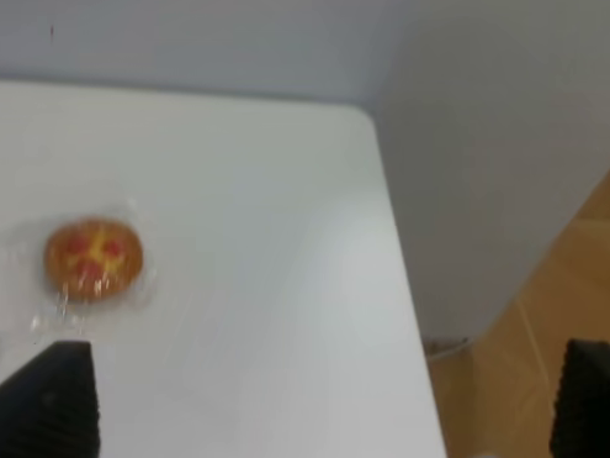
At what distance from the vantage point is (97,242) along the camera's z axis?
0.57m

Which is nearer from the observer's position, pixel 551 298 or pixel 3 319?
pixel 3 319

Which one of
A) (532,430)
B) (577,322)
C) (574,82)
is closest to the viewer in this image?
(574,82)

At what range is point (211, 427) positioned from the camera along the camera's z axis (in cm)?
53.0

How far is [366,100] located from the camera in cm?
79.7

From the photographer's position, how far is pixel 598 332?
1609 mm

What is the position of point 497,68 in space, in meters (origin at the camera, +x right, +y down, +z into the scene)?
(0.201, -0.168, 0.776)

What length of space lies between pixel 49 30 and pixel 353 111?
306mm

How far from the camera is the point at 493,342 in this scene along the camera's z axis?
153.4cm

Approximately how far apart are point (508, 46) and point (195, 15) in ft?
1.03

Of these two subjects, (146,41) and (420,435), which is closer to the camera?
(420,435)

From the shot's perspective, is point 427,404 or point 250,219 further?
point 250,219

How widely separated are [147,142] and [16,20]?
0.511 feet

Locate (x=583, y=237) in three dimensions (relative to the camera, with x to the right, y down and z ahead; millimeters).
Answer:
(668, 20, 1789)

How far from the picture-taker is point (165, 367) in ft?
1.81

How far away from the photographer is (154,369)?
21.65 inches

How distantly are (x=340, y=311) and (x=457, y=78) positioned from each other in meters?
0.31

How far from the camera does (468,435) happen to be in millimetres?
1386

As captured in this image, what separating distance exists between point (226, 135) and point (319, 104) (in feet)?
0.39

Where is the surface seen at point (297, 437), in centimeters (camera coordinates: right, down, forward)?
(-0.5, 14.9, 53.8)

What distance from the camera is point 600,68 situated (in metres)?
0.79

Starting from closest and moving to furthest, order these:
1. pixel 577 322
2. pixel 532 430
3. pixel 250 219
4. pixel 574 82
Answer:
1. pixel 250 219
2. pixel 574 82
3. pixel 532 430
4. pixel 577 322

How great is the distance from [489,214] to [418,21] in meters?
0.39
